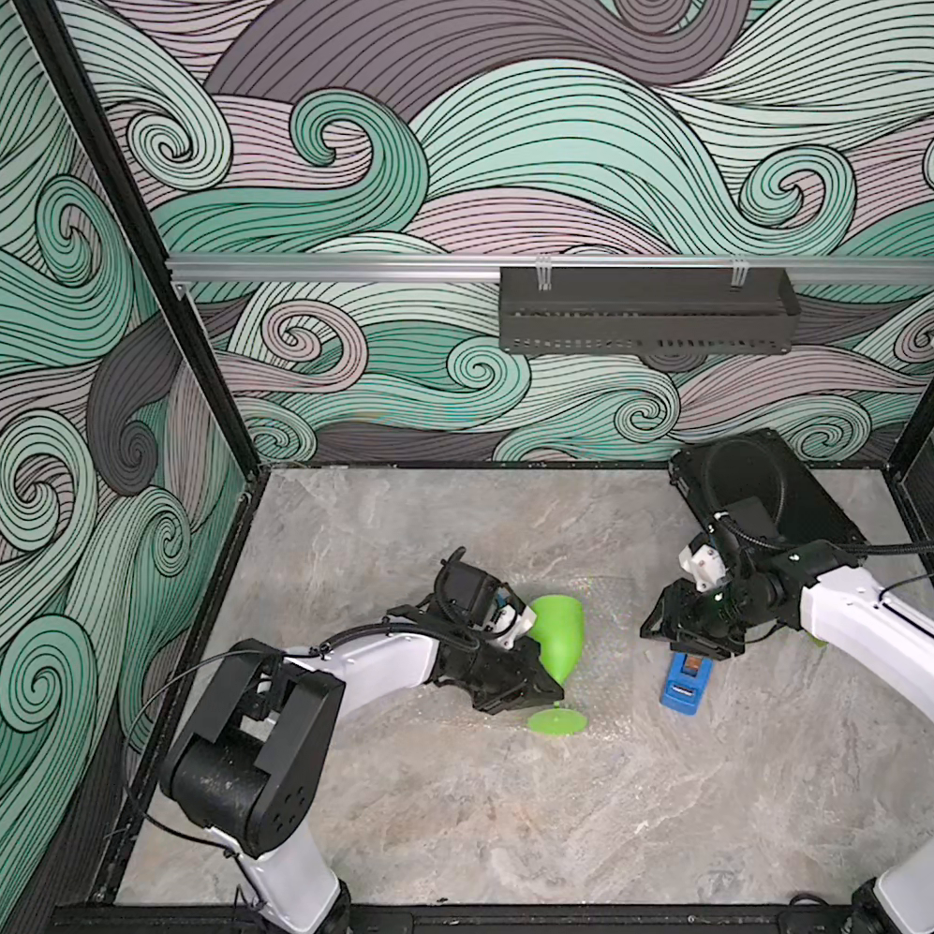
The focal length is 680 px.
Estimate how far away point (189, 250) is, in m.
0.97
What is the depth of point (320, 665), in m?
0.54
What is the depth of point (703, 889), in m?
0.79
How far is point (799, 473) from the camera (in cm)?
116.7
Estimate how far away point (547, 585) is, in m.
1.08
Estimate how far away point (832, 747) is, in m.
0.91
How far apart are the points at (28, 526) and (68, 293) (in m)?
0.28
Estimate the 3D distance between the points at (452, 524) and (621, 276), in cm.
48.5
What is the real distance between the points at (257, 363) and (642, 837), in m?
0.92
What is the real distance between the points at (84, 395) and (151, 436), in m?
0.14
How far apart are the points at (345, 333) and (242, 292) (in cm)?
15.7
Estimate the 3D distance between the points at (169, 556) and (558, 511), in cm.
61.3
